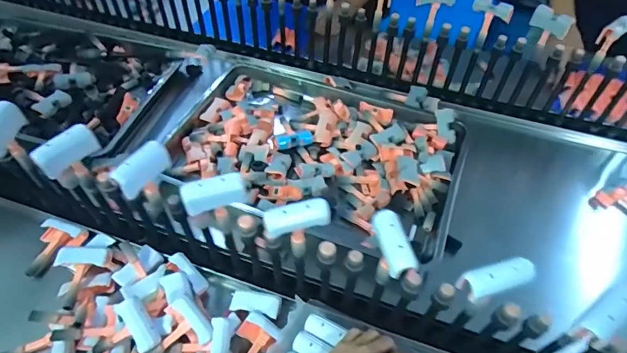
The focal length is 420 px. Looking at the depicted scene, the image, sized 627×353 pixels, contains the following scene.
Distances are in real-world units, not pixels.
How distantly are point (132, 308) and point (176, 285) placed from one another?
2.80 inches

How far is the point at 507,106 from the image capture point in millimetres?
1023

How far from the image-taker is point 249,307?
0.649 meters

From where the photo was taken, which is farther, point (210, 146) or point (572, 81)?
point (572, 81)

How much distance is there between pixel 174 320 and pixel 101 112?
59.5cm

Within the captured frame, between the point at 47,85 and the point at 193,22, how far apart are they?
0.404 metres

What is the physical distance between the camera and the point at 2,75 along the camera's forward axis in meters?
1.039

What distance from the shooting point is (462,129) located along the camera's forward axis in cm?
92.4

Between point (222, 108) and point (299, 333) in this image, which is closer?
point (299, 333)

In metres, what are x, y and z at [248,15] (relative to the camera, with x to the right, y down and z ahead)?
(-0.169, -0.420, 1.088)

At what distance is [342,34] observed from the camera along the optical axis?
3.414 ft

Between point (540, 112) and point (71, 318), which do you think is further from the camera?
point (540, 112)

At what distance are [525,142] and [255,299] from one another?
837 mm

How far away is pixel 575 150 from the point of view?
3.556 feet

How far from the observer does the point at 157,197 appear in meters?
0.619

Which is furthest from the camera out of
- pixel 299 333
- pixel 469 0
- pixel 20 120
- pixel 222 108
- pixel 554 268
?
pixel 554 268

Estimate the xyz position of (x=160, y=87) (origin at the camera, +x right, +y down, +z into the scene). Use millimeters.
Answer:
(-376, -220, 1028)

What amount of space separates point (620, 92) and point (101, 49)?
128.4 cm

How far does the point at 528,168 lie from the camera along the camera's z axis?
111.2 centimetres

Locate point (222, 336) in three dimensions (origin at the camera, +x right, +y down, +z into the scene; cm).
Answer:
(-13.1, 23.1, 60.2)

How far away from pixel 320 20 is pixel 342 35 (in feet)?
0.213

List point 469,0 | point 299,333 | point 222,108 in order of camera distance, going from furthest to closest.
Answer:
point 222,108 → point 469,0 → point 299,333

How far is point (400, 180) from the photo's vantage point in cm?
81.9
